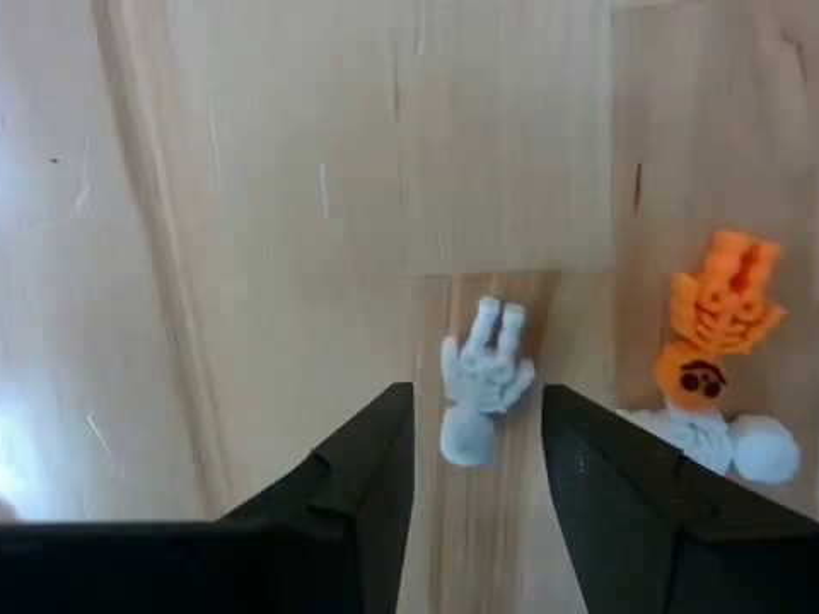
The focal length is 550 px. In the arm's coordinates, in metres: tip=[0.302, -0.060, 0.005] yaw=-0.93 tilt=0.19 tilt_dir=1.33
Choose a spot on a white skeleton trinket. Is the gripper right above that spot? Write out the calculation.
White skeleton trinket: pixel (480, 384)
Where the gripper would land: (482, 398)
Gap right in the image ~ 0.000 m
Gap up in the image ~ 0.003 m
Image right, in the arm's axes = (cos(yaw), sin(yaw)) = (cos(-0.93), sin(-0.93)) = (0.598, -0.802)
Image up, in the arm's axes = (-sin(yaw), cos(yaw)) = (0.802, 0.598)
Move = gap right * image right + gap up * image up = 0.000 * (0.598, -0.802) + 0.003 * (0.802, 0.598) = (0.002, 0.002) m
Goal = tip + move = (0.302, -0.060) + (0.002, 0.002) = (0.304, -0.058) m
Distance to move = sqrt(0.002**2 + 0.002**2) = 0.003 m
Lined up (within 0.02 m)? 0.003 < 0.02, so yes
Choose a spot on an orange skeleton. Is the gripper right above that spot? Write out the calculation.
Orange skeleton: pixel (722, 319)
Where the gripper would land: (482, 398)
Gap right in the image ~ 0.045 m
Gap up in the image ~ 0.018 m
Image right, in the arm's axes = (cos(yaw), sin(yaw)) = (cos(-0.93), sin(-0.93)) = (0.598, -0.802)
Image up, in the arm's axes = (-sin(yaw), cos(yaw)) = (0.802, 0.598)
Move = gap right * image right + gap up * image up = 0.045 * (0.598, -0.802) + 0.018 * (0.802, 0.598) = (0.041, -0.025) m
Goal = tip + move = (0.302, -0.060) + (0.041, -0.025) = (0.343, -0.085) m
Distance to move = sqrt(0.041**2 + (-0.025)**2) = 0.048 m
Lined up (within 0.02 m)? 0.048 >= 0.02, so no
